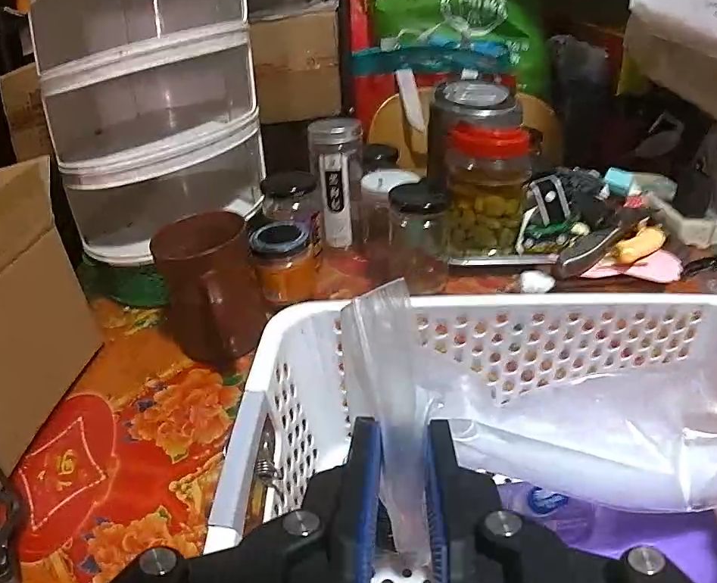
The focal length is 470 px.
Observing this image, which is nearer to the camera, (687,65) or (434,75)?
(687,65)

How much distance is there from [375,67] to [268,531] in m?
0.921

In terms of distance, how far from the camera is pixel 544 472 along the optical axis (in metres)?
0.130

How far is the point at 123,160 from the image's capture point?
38.5cm

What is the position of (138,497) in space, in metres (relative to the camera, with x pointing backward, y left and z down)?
(-0.289, 0.164, 0.147)

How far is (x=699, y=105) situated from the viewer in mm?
571

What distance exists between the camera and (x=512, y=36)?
80.8 centimetres

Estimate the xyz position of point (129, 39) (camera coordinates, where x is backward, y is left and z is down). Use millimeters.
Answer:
(-332, 206, -222)

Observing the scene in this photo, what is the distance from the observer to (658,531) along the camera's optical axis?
16.3 cm

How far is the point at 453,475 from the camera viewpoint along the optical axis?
93mm

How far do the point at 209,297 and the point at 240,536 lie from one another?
0.222 metres

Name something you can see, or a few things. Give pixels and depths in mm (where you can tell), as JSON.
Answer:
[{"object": "white basket", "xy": [563, 318], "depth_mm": 254}, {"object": "clear plastic bag", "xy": [601, 431]}]

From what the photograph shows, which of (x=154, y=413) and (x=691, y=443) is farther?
(x=154, y=413)

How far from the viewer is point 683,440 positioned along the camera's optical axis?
14.2 centimetres

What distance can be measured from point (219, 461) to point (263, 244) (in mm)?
198

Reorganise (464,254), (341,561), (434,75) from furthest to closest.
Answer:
(434,75) → (464,254) → (341,561)

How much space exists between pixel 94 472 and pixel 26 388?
98mm

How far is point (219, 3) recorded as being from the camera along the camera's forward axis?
1.218 ft
